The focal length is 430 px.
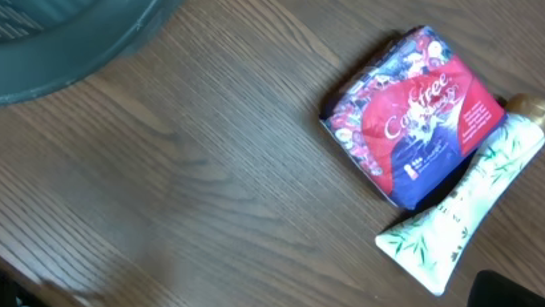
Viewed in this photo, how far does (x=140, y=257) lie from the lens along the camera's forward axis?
1.337 feet

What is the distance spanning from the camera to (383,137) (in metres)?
0.382

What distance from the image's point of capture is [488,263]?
0.484 m

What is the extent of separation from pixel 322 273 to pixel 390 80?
0.201 meters

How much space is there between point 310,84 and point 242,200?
132 millimetres

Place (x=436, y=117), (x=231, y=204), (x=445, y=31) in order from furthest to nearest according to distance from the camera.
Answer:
(x=445, y=31), (x=231, y=204), (x=436, y=117)

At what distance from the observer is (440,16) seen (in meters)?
0.452

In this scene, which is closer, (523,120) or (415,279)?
(523,120)

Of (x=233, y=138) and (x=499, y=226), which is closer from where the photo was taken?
(x=233, y=138)

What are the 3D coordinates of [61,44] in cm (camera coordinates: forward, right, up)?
(17.2, -8.8, 4.6)

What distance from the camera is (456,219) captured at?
41.5 cm

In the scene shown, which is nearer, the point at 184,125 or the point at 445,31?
the point at 184,125

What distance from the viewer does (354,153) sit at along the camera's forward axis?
0.386 metres

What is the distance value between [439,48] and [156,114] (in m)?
0.264

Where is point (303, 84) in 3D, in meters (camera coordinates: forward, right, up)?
(0.428, 0.030, 0.068)

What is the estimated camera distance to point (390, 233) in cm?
44.0

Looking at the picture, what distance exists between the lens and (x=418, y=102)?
1.275 ft

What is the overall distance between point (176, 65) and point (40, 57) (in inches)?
9.27

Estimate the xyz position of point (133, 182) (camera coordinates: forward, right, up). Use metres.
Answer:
(0.401, -0.132, -0.028)

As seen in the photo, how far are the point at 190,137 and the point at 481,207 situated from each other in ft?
0.928

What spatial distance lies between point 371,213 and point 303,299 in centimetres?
11.1

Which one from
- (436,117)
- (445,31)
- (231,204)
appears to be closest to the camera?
(436,117)

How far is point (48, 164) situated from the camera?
1.260 feet
